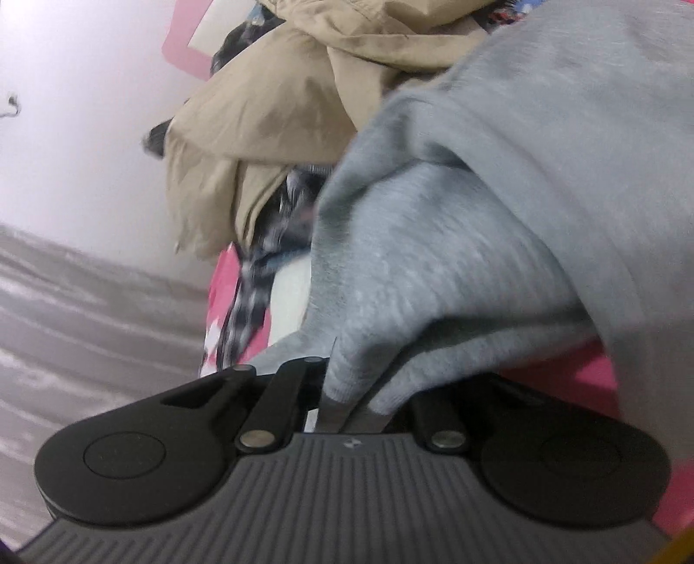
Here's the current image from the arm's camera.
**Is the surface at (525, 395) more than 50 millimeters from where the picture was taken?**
yes

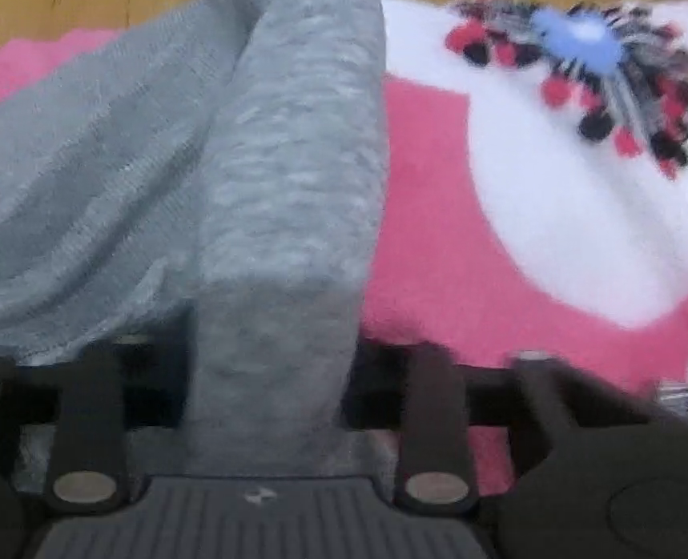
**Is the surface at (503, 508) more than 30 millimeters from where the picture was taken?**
yes

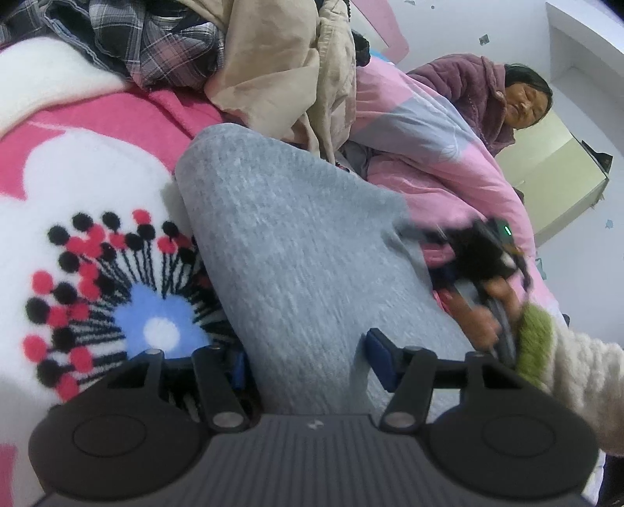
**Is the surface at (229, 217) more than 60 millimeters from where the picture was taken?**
yes

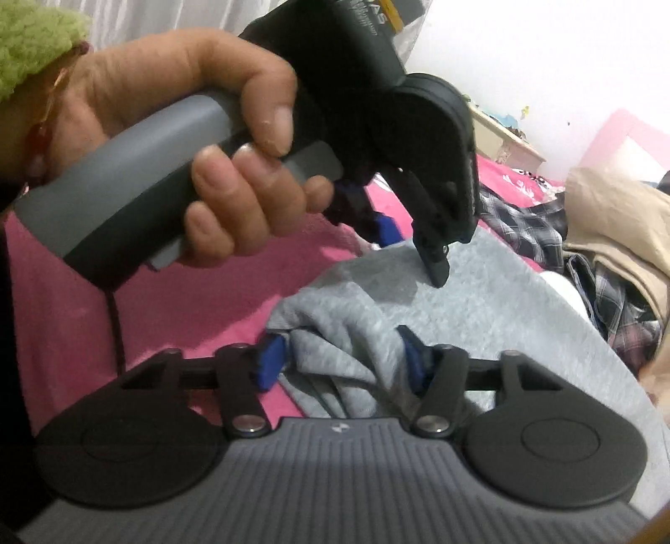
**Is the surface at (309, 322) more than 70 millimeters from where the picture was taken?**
yes

